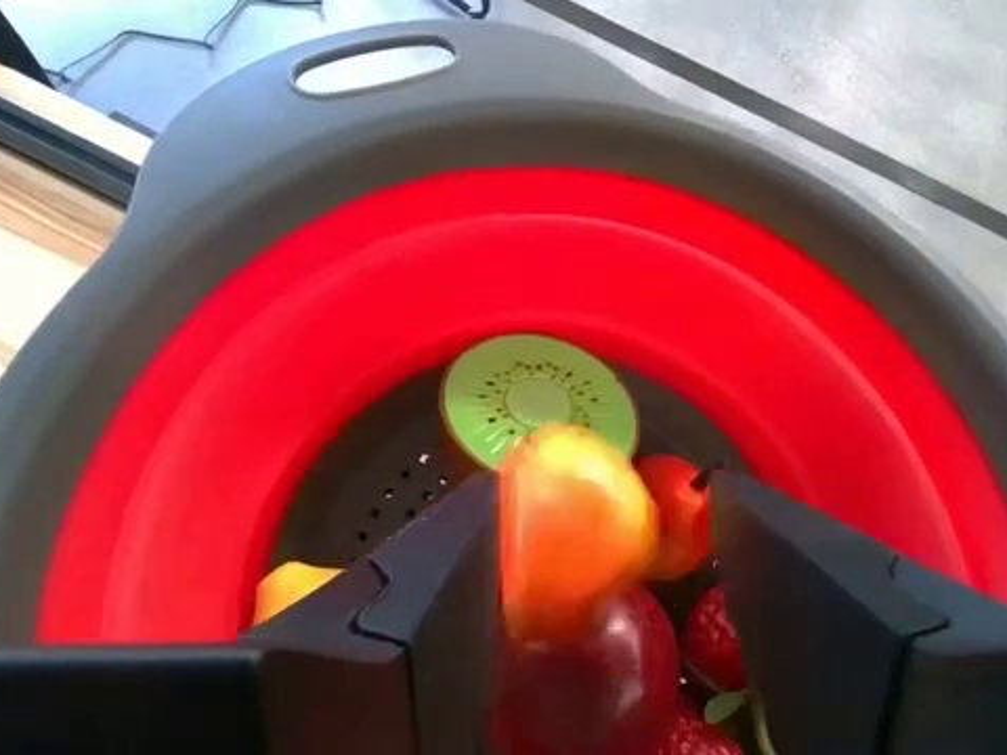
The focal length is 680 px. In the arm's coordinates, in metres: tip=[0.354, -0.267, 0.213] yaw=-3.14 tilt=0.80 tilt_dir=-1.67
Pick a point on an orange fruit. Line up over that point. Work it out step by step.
Orange fruit: pixel (571, 523)
Spot straight below the gripper: (605, 513)
Offset right in the picture ≈ -0.006 m
Offset up in the picture ≈ -0.002 m
Picture right, in the arm's axes = (cos(yaw), sin(yaw)) = (cos(-3.14), sin(-3.14)) = (-1.000, -0.002)
Picture up, in the arm's axes = (-sin(yaw), cos(yaw)) = (0.002, -1.000)
Move = offset right * picture right + offset up * picture up = -0.006 * (-1.000, -0.002) + (-0.002) * (0.002, -1.000) = (0.006, 0.002) m
Target = tip + move = (0.354, -0.267) + (0.006, 0.002) = (0.360, -0.265) m
Distance to move = sqrt(0.006^2 + 0.002^2) = 0.006 m
Lined up already (within 0.02 m)? 0.006 < 0.02, so yes
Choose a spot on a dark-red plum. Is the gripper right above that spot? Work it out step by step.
Dark-red plum: pixel (601, 655)
Spot straight below the gripper: (605, 513)
Offset right in the picture ≈ 0.003 m
Offset up in the picture ≈ -0.023 m
Picture right, in the arm's axes = (cos(yaw), sin(yaw)) = (cos(-3.14), sin(-3.14)) = (-1.000, -0.002)
Picture up, in the arm's axes = (-sin(yaw), cos(yaw)) = (0.002, -1.000)
Move = offset right * picture right + offset up * picture up = 0.003 * (-1.000, -0.002) + (-0.023) * (0.002, -1.000) = (-0.003, 0.023) m
Target = tip + move = (0.354, -0.267) + (-0.003, 0.023) = (0.351, -0.244) m
Distance to move = sqrt((-0.003)^2 + 0.023^2) = 0.023 m
Lined up (within 0.02 m)? 0.023 >= 0.02, so no
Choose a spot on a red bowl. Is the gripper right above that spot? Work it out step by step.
Red bowl: pixel (246, 378)
Spot straight below the gripper: (605, 513)
Offset right in the picture ≈ -0.072 m
Offset up in the picture ≈ 0.030 m
Picture right, in the arm's axes = (cos(yaw), sin(yaw)) = (cos(-3.14), sin(-3.14)) = (-1.000, -0.002)
Picture up, in the arm's axes = (-sin(yaw), cos(yaw)) = (0.002, -1.000)
Move = offset right * picture right + offset up * picture up = -0.072 * (-1.000, -0.002) + 0.030 * (0.002, -1.000) = (0.072, -0.030) m
Target = tip + move = (0.354, -0.267) + (0.072, -0.030) = (0.426, -0.297) m
Distance to move = sqrt(0.072^2 + (-0.030)^2) = 0.078 m
Lined up (within 0.02 m)? 0.078 >= 0.02, so no
